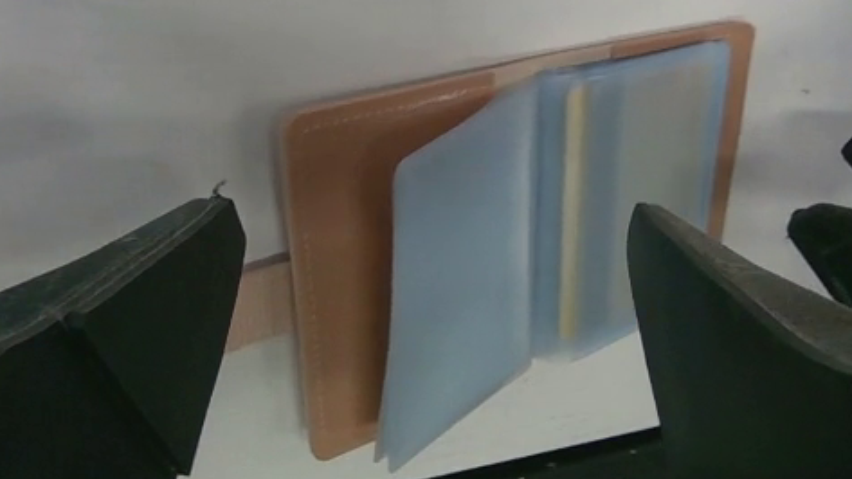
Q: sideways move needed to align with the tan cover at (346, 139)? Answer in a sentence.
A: The left-right offset of the tan cover at (346, 139) with respect to the end effector is 2.2 centimetres left.
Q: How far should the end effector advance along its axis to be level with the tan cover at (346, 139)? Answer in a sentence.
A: Measured along the approach axis, the fingertips are short of the tan cover at (346, 139) by 3.7 centimetres.
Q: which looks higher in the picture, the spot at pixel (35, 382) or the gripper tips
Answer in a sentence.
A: The gripper tips are higher in the picture.
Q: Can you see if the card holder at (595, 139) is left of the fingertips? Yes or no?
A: no
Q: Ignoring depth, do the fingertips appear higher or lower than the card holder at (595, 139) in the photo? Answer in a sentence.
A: The fingertips are lower in the photo.
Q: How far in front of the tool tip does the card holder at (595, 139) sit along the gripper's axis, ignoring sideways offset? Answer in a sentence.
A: For the fingertips to be even with the card holder at (595, 139), the arm must advance 5.9 centimetres.
